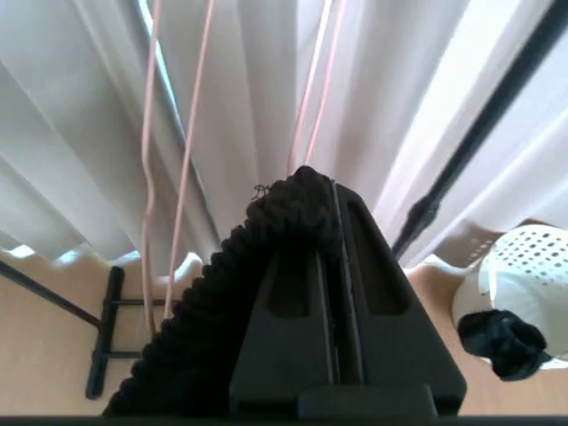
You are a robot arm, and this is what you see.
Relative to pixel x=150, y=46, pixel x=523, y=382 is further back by 0.673 m.
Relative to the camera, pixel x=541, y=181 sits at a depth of 0.845 m.
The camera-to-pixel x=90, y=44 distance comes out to 0.585 m.
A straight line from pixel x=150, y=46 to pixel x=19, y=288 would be 1.221 m long.
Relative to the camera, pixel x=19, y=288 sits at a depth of 1.356 m.
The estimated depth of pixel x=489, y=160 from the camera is 0.757 m.
